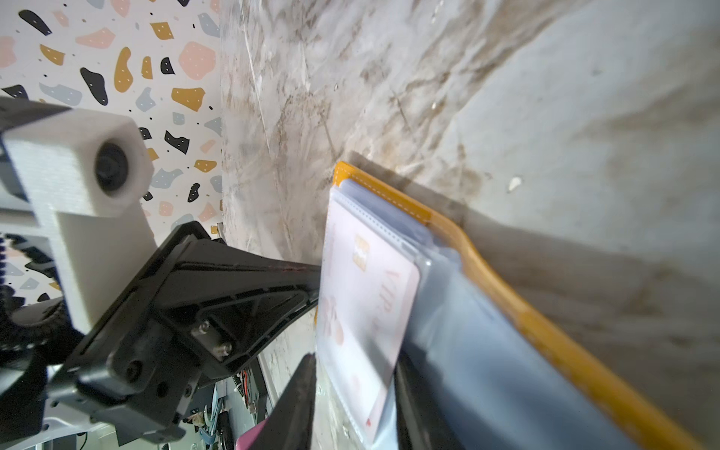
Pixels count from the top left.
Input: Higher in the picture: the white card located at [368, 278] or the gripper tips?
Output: the white card located at [368, 278]
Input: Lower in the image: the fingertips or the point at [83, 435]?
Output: the point at [83, 435]
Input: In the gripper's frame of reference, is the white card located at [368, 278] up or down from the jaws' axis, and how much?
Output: 2.8cm up
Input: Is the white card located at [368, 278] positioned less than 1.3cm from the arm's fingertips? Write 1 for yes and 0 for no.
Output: 0
